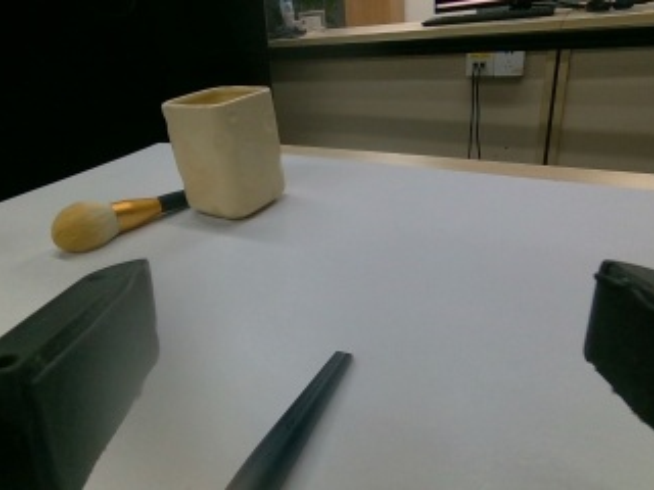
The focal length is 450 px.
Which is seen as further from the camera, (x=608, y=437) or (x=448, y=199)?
(x=448, y=199)

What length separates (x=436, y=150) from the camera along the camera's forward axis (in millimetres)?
1565

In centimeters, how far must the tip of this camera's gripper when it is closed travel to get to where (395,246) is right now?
23.5

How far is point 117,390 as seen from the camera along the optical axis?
72 millimetres

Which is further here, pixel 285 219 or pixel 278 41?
pixel 278 41

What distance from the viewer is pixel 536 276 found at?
0.946 feet

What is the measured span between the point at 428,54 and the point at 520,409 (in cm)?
142.9

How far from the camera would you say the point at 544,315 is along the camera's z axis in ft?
0.83

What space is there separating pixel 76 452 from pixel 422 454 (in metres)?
0.16

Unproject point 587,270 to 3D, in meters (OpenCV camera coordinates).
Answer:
(0.170, 0.017, 0.288)

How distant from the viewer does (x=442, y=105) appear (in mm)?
1482

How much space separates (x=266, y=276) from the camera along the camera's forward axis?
32.7 centimetres

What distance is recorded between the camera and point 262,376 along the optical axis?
237mm

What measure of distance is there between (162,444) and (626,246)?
0.32 meters

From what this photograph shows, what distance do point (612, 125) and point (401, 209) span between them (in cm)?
121.5

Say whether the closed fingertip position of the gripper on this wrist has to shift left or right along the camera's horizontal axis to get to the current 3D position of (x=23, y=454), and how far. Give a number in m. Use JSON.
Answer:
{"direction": "left", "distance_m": 0.047}

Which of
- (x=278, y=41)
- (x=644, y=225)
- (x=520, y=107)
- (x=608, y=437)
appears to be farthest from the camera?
(x=278, y=41)

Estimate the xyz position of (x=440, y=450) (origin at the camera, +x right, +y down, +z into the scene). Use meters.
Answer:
(0.048, 0.087, 0.186)

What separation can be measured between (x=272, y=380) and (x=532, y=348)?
0.14 m

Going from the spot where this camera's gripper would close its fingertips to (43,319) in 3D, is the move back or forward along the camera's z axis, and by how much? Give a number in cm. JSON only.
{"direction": "back", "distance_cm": 4.9}

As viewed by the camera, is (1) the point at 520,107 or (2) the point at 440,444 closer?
(2) the point at 440,444

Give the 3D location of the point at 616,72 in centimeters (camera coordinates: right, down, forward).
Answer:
(80.8, -48.3, 122.5)

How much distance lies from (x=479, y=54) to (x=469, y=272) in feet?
4.14

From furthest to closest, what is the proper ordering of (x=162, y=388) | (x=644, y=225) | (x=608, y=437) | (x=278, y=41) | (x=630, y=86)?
(x=278, y=41) > (x=630, y=86) > (x=644, y=225) > (x=162, y=388) > (x=608, y=437)

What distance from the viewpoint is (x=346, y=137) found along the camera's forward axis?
1.72 meters

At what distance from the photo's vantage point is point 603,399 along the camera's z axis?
0.20 m

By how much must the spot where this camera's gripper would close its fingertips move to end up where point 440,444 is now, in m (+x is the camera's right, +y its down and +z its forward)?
(0.039, 0.079, 0.076)
